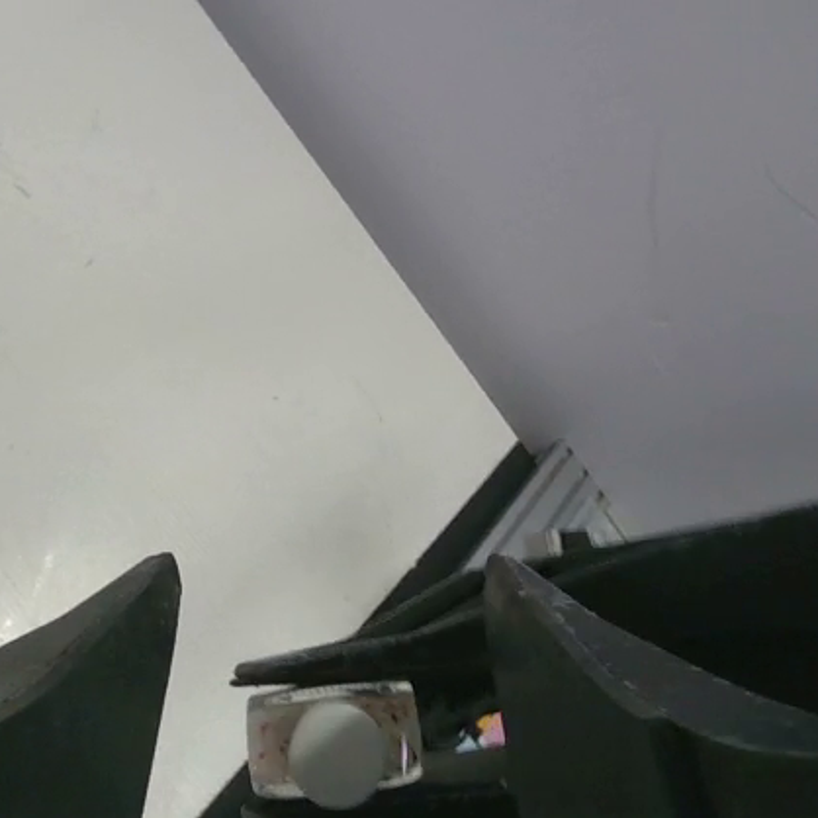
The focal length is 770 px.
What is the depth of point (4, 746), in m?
0.074
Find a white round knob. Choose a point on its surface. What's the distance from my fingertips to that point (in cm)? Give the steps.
Where the fingertips would meet: pixel (330, 569), depth ≈ 14.9 cm
White round knob: pixel (337, 754), depth ≈ 14.7 cm
Ahead = object depth − fingertip depth = 14.7 − 14.9 = -0.2 cm
Right of the fingertips ≈ 0.1 cm
Down from the fingertips ≈ 3.5 cm
Straight-line distance = √(ahead² + right² + down²) = √((-0.2)² + 0.1² + 3.5²) = 3.5 cm
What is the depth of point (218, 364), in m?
0.604
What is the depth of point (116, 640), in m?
0.109
